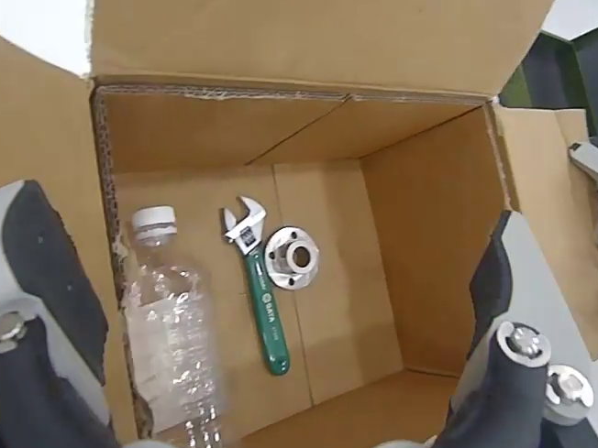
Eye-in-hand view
[request] Looking at the gripper camera image, is the round metal flange located at [292, 256] narrower than 100 millimeters? Return a boolean.
[reply] true
[request] Relative to the round metal flange located at [292, 256], how far left/right, up/down and forward/back is the green-handled wrench located at [262, 294], using the camera's directions?
[reply] left by 25 millimeters, then down by 30 millimeters, then back by 13 millimeters
